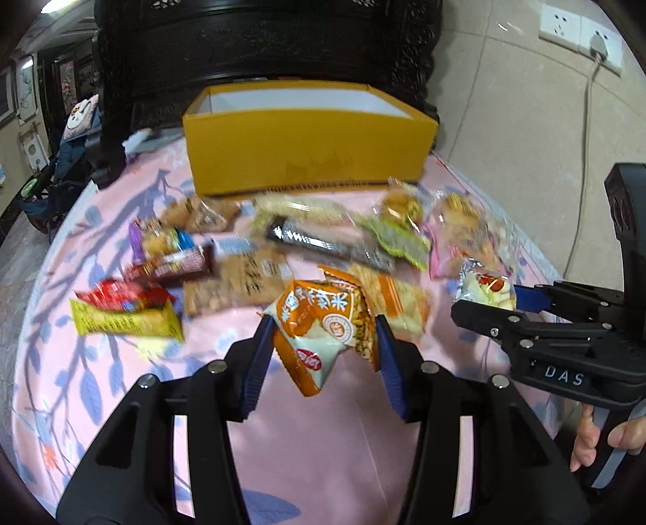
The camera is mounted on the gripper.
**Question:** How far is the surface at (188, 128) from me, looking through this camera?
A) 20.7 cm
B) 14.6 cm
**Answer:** A)

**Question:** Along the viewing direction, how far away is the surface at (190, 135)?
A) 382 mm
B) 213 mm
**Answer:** B)

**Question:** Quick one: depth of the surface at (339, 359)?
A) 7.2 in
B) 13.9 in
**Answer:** A)

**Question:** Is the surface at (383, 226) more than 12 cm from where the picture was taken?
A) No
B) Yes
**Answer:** B)

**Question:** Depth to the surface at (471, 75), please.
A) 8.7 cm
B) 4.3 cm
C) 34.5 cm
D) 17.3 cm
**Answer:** C)

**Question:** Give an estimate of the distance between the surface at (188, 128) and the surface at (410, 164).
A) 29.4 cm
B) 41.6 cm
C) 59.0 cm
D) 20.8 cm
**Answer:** A)

